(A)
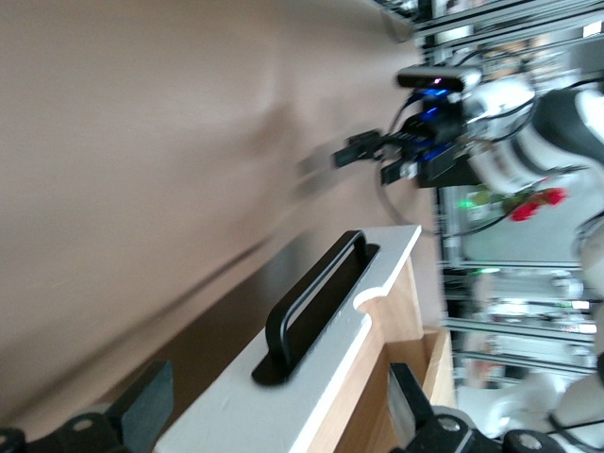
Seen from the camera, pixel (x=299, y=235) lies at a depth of 55.0 cm.
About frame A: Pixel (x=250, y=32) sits 45.5 cm from the camera.
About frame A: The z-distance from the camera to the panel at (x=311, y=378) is 22.0 cm.
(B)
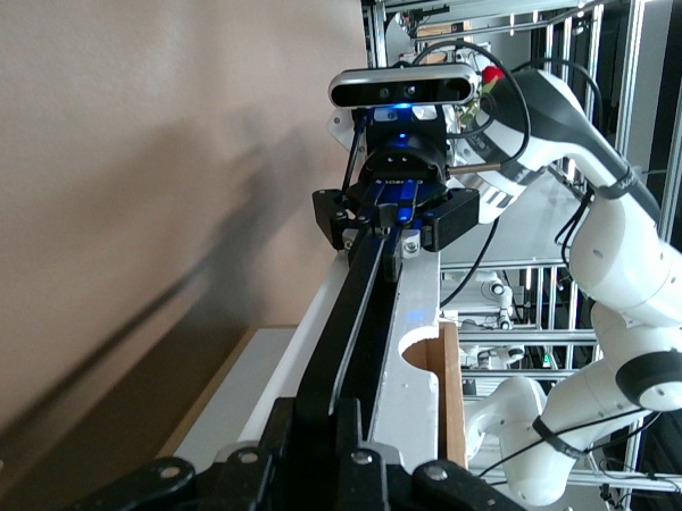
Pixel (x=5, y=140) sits 20.8 cm from the camera.
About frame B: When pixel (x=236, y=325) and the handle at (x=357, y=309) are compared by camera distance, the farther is pixel (x=236, y=325).
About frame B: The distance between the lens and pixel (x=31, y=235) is 21.8 cm.
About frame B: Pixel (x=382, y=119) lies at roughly 34.3 cm from the camera.
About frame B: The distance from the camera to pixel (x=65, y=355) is 23.3 cm.
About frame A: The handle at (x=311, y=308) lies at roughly 28.8 cm from the camera.
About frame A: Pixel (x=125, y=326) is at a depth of 30.5 cm.
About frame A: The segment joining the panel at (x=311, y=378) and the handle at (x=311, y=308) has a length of 7.4 cm.
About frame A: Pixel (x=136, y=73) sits 31.7 cm from the camera.
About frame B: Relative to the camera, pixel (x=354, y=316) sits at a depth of 18.9 cm.
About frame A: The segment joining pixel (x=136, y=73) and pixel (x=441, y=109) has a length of 37.6 cm.
